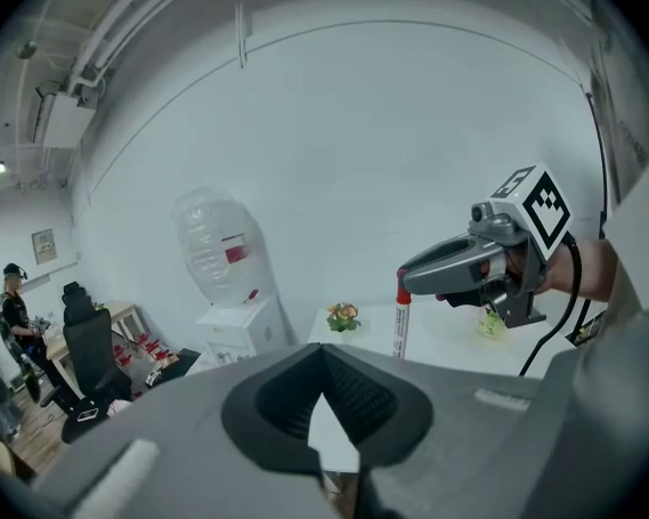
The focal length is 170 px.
Camera-to-marker at (400, 325) range in cm? Answer: 17.6 cm
Can you tell if the spot at pixel (455, 209) is closer to the camera than the spot at pixel (176, 370)? Write 1 for yes and 0 for no. Answer: 1
the depth at the spot at pixel (404, 290) in cm? Answer: 17.4 cm
Please verify whether the lens is less than 40 cm from the spot at pixel (169, 240). Write 1 for yes and 0 for no. Answer: 0
Estimate, in the real 3D scene, the distance from the spot at pixel (169, 240) to the marker at (400, 325). Answer in cm. Answer: 130.0 cm
What's the z-distance of the spot at pixel (436, 307) from the camera in cm? Answer: 63.3 cm
What is the depth value of the spot at pixel (314, 139) in cm? Answer: 61.8 cm
